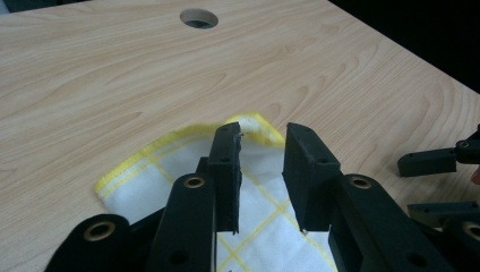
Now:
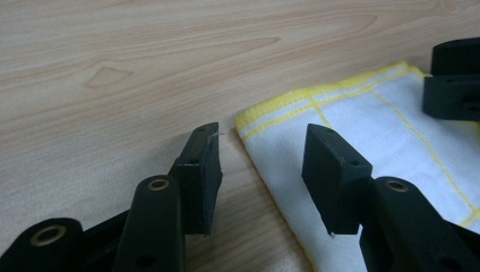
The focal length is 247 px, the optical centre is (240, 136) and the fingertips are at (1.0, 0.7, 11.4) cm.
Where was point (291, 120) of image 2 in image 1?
[135, 178]
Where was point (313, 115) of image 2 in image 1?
[152, 169]
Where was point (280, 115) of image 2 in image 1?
[125, 176]
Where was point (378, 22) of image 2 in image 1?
[227, 77]
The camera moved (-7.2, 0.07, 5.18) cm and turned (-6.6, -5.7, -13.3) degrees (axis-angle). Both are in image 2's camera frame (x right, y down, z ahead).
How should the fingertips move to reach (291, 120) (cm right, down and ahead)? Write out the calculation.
Same point in image 1: (135, 178)
Lens distortion: small
With the camera's turn undone = (135, 178) rotated by (6.6, 5.7, 13.3) degrees = (160, 127)
Shift in x = 160 − 291 = -131 px
Pixels from centre = 160 − 240 = -80 px
Depth = (focal length × move right − pixels from centre × move ahead) ÷ shift = (247 × (-7.2) − (-80) × 5.18) ÷ (-131) = (-1778.4 − (-414.4)) ÷ (-131) = -1364 ÷ (-131) = 10.4 cm
Right of the camera = (x − centre x) × depth ÷ focal length = (291 − 240) × 10.4 ÷ 247 = 2.1 cm
Down from the camera = (y − centre y) × depth ÷ focal length = (120 − 136) × 10.4 ÷ 247 = -0.7 cm
Offset = (right, down, depth) − fingertips = (2.1, -0.7, 10.4) − (1.0, 0.7, 11.4) = (1.1, -1.4, -1.0) cm
Would closing now pinch that exact spot? maybe
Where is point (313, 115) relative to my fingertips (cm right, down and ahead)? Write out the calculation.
Same point in image 1: (152, 169)
Lens distortion: small
With the camera's turn undone = (152, 169) rotated by (6.6, 5.7, 13.3) degrees = (177, 122)
Shift in x = 177 − 313 = -136 px
Pixels from centre = 177 − 240 = -63 px
Depth = (focal length × move right − pixels from centre × move ahead) ÷ shift = (247 × (-7.2) − (-63) × 5.18) ÷ (-136) = (-1778.4 − (-326.34)) ÷ (-136) = -1452.06 ÷ (-136) = 10.7 cm
Right of the camera = (x − centre x) × depth ÷ focal length = (313 − 240) × 10.7 ÷ 247 = 3.2 cm
Down from the camera = (y − centre y) × depth ÷ focal length = (115 − 136) × 10.7 ÷ 247 = -0.9 cm
Offset = (right, down, depth) − fingertips = (3.2, -0.9, 10.7) − (1.0, 0.7, 11.4) = (2.2, -1.6, -0.7) cm
Would closing now pinch that exact spot? maybe
